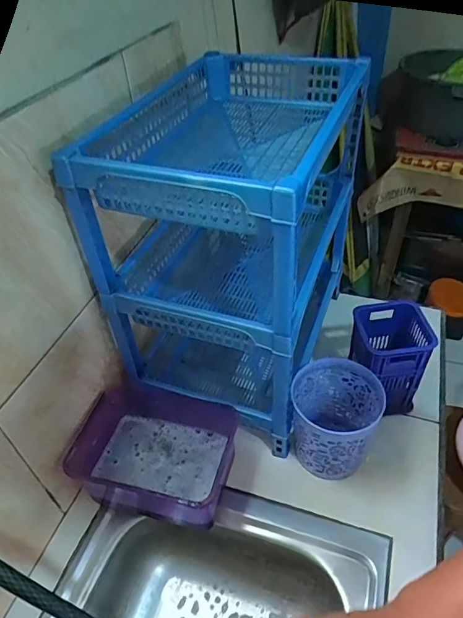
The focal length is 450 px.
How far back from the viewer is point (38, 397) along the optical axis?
54.4cm

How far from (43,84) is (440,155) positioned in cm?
146.0

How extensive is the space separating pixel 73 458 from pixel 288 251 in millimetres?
401

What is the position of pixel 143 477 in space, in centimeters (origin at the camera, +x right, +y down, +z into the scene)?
(-12.5, 23.9, 63.8)

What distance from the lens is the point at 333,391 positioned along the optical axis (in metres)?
0.685

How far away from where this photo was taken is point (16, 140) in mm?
440

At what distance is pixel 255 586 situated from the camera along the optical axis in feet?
2.145

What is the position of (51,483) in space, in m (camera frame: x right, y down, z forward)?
(-0.242, 0.235, 0.602)

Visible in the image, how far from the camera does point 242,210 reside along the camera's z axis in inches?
16.57

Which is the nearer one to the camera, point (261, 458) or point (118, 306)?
point (118, 306)

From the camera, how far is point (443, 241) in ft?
6.366

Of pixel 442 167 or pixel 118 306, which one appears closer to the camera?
pixel 118 306

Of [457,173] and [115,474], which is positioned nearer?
[115,474]

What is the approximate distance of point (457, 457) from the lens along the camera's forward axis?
3.351 feet

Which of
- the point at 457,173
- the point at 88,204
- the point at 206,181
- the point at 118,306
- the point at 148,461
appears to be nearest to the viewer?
the point at 206,181

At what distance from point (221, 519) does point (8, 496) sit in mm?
285

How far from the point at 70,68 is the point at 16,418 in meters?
0.401

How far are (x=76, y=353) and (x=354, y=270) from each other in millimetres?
1415

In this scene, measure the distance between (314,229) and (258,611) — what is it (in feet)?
2.026

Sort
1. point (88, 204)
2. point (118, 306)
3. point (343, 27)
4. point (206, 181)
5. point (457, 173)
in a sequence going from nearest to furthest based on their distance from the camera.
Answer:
point (206, 181) < point (88, 204) < point (118, 306) < point (457, 173) < point (343, 27)

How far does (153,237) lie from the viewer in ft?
2.325

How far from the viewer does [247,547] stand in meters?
0.652

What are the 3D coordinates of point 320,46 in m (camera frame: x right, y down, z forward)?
(0.348, -1.028, 1.752)
